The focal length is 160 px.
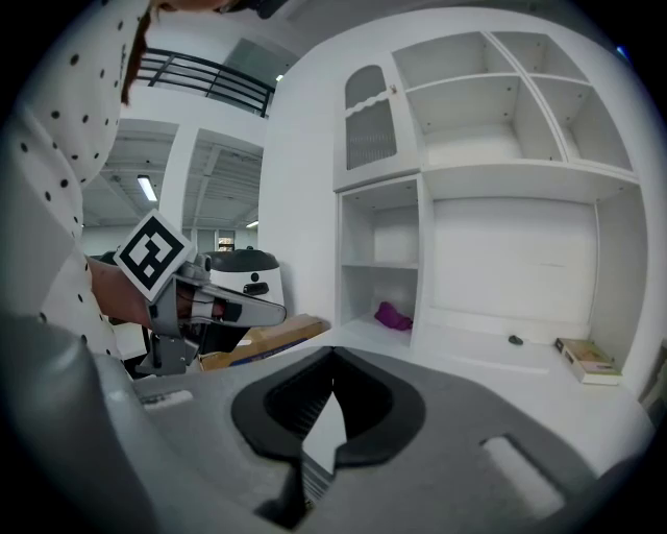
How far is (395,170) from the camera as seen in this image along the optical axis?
0.375m

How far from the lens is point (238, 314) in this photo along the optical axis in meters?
0.143

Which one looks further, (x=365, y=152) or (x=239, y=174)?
(x=239, y=174)

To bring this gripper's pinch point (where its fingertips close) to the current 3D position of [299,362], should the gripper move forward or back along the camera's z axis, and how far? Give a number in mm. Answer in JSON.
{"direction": "back", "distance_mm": 25}

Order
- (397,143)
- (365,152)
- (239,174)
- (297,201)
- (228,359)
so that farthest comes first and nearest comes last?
(239,174), (297,201), (228,359), (365,152), (397,143)

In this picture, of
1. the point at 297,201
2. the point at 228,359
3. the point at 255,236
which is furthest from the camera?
the point at 255,236

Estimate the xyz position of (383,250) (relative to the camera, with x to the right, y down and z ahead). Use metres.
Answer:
(0.211, -0.070, 0.685)

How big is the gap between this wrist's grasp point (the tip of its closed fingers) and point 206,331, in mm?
157

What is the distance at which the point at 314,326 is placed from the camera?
80.2cm

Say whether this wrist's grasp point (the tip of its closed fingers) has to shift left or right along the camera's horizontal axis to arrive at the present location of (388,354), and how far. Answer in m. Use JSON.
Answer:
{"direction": "right", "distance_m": 0.151}

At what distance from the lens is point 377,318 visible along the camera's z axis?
0.611 m

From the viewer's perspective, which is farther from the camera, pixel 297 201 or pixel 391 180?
pixel 297 201

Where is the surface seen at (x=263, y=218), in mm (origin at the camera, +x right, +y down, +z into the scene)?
(-740, -491, 1488)

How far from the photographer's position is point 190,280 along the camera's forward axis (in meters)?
0.118

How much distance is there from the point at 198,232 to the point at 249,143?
5707 mm

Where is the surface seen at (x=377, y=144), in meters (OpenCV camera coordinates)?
(0.128, -0.373, 0.402)

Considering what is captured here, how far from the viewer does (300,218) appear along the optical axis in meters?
1.047

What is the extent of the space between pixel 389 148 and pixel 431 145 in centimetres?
30.5

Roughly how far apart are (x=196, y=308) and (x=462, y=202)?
0.733m

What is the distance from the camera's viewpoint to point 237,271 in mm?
768

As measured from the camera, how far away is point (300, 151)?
1024 mm

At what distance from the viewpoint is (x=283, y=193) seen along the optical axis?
1.190 meters

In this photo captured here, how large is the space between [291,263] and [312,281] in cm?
26.5

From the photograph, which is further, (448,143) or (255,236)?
(255,236)

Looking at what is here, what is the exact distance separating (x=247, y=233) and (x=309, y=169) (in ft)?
19.243

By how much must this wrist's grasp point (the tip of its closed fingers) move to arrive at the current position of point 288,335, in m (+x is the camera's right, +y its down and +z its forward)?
(-0.215, 0.267, 0.577)

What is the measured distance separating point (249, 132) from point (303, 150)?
3.564 feet
